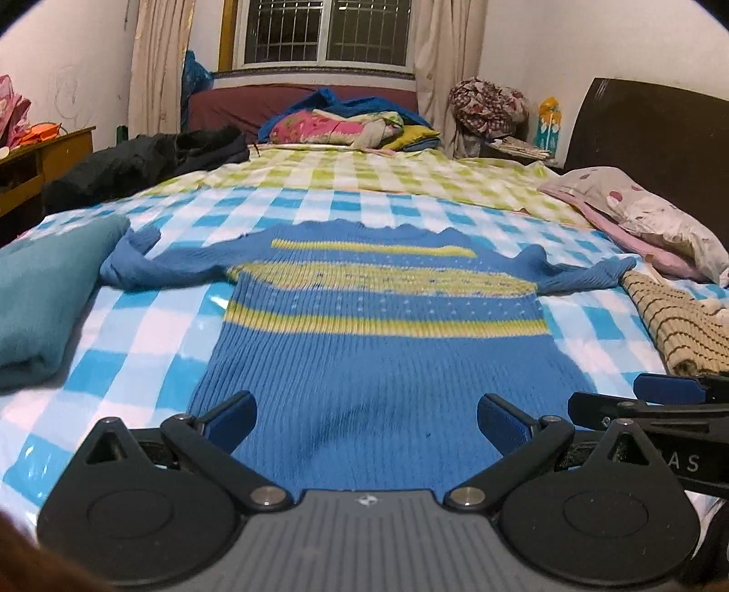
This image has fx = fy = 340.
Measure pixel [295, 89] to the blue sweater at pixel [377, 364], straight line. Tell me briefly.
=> About 2202 millimetres apart.
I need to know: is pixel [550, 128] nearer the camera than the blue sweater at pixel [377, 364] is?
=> no
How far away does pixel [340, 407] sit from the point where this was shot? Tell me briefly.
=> Somewhere near 223 millimetres.
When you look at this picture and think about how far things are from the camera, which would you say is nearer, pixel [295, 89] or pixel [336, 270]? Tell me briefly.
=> Pixel [336, 270] is in front.
